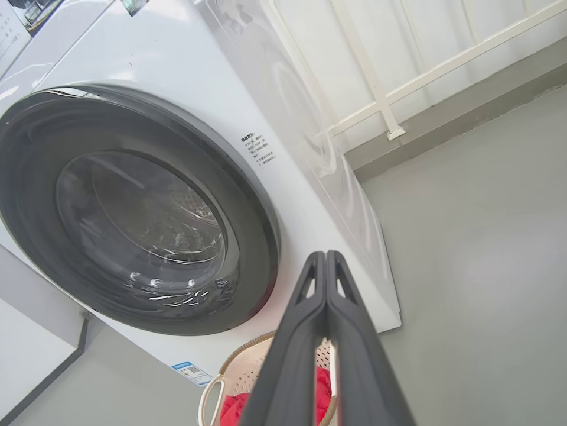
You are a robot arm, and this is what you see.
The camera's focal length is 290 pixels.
Q: distance between the point at x=476, y=55 and the point at x=473, y=197, in m? No need to be exact. Tell me briefly. Approximately 0.61 meters.
Of the point at x=93, y=87 and the point at x=476, y=190, which has the smaller depth? Tell me briefly. the point at x=93, y=87
What's the z-distance of the point at x=473, y=197 from the camera, in m? No need to be exact. Tell me briefly. 0.74 meters from the camera.
Need depth of the point at x=213, y=26 from the camera. Give it in m. No need to be exact. Tell me briefly. Estimated at 0.37 meters.
what is distance of the point at x=61, y=347 to the camera
Give it in m. No need to be exact. Answer in a sentence. It's 1.41 meters away.
Has the point at x=512, y=183 got more than 0.4 meters of space between it and the camera? Yes.
How far is the point at x=476, y=55 from me, looking through this camera, in m? No need to be exact. Tell me briefly. 0.97 meters, roughly.
